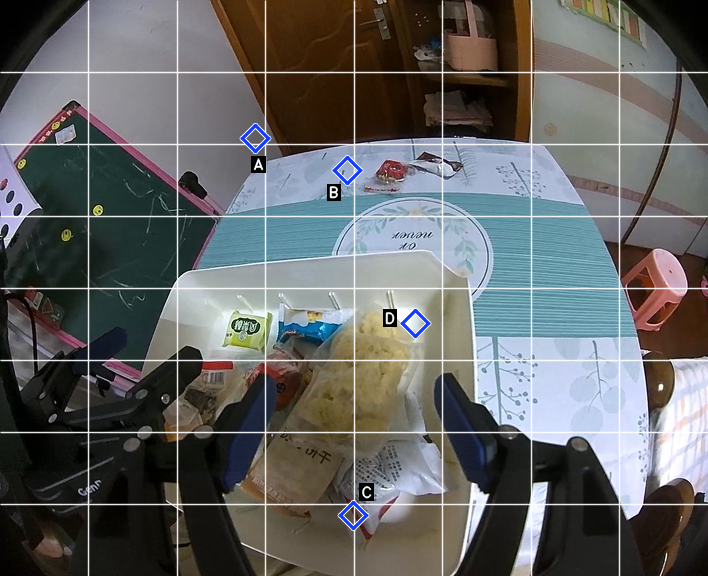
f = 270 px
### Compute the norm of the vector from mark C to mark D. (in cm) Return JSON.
{"answer_cm": 18.6}

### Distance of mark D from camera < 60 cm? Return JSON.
{"answer": true}

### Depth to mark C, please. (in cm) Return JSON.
{"answer_cm": 16.1}

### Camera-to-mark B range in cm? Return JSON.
{"answer_cm": 43.9}

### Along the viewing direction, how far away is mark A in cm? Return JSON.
{"answer_cm": 123.0}

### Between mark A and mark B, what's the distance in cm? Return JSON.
{"answer_cm": 117.7}

